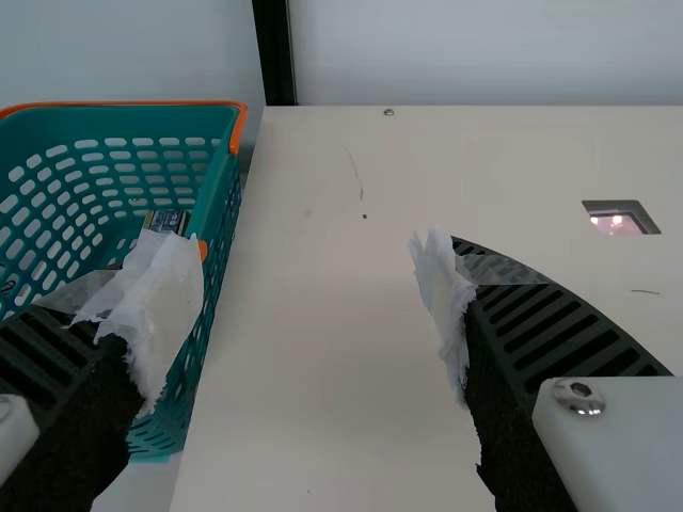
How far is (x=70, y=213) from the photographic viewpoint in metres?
0.52

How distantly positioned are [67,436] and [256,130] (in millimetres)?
595

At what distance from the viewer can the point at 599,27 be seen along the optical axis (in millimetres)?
525

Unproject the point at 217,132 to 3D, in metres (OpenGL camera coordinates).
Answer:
(-0.151, 0.141, -0.505)

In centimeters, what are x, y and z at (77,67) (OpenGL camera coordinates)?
(-36.9, 25.3, -57.5)

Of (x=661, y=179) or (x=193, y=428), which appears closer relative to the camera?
(x=193, y=428)

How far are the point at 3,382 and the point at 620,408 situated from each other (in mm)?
106

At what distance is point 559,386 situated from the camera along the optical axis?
0.07 m

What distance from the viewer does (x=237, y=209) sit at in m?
0.44

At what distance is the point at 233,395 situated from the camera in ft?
1.01

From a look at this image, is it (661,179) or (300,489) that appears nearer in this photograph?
(300,489)

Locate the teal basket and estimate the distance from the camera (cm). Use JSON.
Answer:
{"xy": [219, 228], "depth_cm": 37.6}

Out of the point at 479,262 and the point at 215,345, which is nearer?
the point at 479,262

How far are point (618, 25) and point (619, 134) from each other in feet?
0.46

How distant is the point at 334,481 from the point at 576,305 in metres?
0.24

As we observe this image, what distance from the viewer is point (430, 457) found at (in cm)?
28.1

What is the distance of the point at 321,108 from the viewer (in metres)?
0.56

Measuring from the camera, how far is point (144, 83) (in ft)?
1.94
